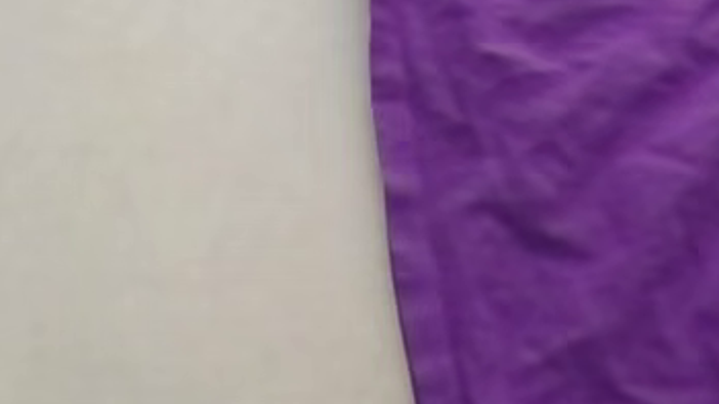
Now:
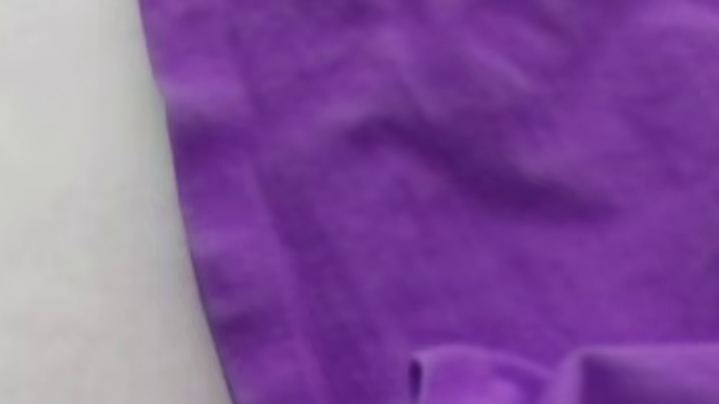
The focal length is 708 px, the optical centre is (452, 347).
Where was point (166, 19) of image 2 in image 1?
[387, 143]
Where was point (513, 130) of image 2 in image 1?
[545, 212]
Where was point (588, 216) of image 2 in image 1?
[578, 256]
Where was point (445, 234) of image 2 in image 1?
[507, 257]
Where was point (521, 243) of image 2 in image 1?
[543, 265]
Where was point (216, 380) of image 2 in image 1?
[392, 309]
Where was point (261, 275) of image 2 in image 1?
[420, 264]
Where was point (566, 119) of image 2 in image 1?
[571, 209]
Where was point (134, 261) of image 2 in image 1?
[361, 251]
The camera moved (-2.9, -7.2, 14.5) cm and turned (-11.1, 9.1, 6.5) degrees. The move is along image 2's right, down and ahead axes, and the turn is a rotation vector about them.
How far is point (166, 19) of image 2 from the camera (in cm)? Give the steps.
In image 1: (387, 143)
Lens distortion: too large to triangulate
Depth ≈ 12.2 cm
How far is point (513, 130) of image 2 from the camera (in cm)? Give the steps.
In image 1: (545, 212)
Lens distortion: too large to triangulate
Depth ≈ 13.9 cm
